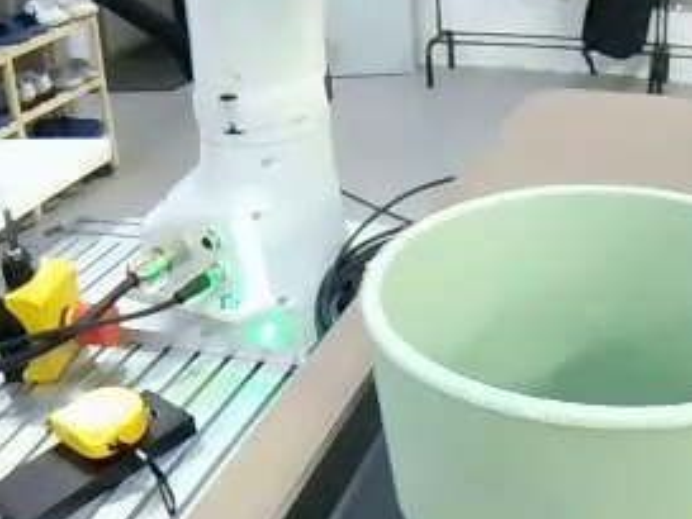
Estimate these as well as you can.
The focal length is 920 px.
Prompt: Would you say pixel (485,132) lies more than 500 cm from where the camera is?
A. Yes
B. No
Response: B. No

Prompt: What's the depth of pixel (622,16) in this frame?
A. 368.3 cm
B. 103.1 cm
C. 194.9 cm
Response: A. 368.3 cm

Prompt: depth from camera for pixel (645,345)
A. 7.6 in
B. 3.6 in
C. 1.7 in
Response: A. 7.6 in

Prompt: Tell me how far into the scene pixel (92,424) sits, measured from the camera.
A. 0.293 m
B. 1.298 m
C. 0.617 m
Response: C. 0.617 m

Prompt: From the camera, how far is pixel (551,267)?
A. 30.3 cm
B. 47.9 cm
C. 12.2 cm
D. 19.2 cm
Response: D. 19.2 cm

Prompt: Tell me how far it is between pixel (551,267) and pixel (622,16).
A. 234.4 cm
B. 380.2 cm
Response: B. 380.2 cm

